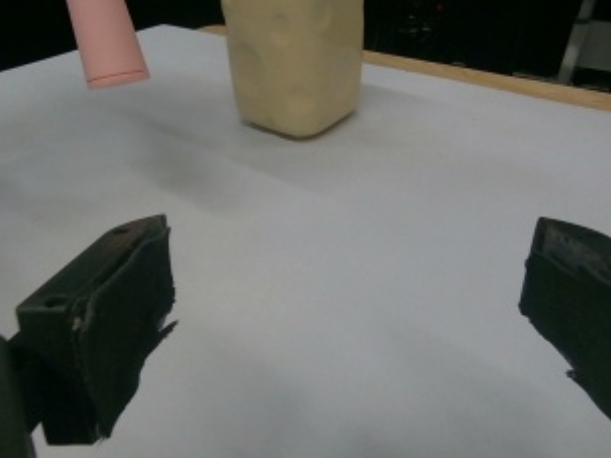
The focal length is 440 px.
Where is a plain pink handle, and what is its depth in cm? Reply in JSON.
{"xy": [109, 47], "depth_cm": 21.3}
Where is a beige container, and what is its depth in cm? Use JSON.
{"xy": [292, 15], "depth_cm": 27.3}
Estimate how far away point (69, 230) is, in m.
0.260
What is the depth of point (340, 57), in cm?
31.3
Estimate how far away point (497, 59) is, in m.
1.596
